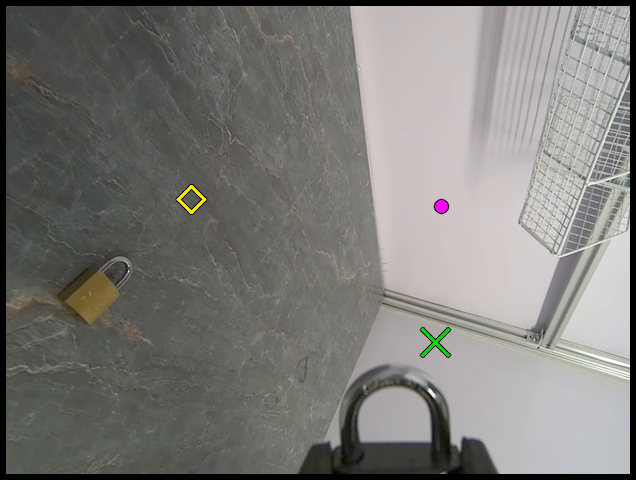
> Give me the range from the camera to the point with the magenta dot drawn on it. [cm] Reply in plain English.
Judging by eye, the point with the magenta dot drawn on it is 66.7 centimetres from the camera.
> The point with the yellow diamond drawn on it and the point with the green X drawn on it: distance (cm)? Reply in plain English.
The point with the yellow diamond drawn on it and the point with the green X drawn on it sit about 69.5 centimetres from each other.
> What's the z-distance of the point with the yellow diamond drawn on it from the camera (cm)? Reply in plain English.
The point with the yellow diamond drawn on it lies at roughly 32.4 centimetres from the camera.
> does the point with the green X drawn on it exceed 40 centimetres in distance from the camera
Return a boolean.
True
